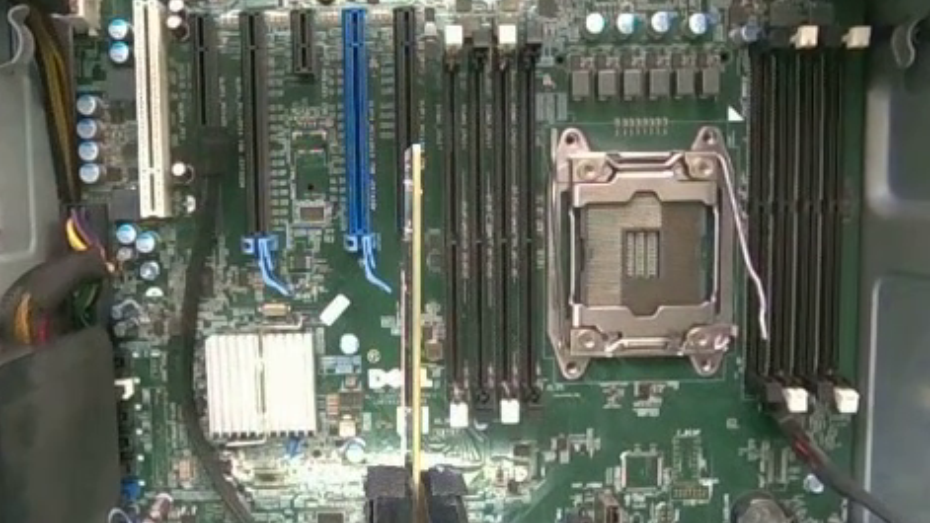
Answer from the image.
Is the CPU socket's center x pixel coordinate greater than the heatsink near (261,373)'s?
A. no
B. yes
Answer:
B
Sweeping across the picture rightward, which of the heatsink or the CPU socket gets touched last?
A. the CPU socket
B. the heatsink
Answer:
A
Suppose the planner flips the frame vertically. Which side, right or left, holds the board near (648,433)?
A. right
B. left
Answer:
A
